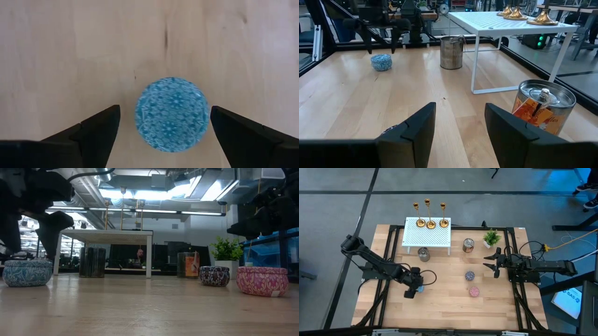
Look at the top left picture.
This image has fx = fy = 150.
<question>Which way and how far, horizontally and vertically, to line the fingers up with the blue patterned tin at (171,113)? (Unit: millimeters) Use signs: + is right and up.</question>
<answer>+7, -11</answer>
<question>How far forward along the approach axis does the blue patterned tin at (171,113) sit relative to the gripper's fingertips? (Unit: millimeters)</question>
<answer>16</answer>
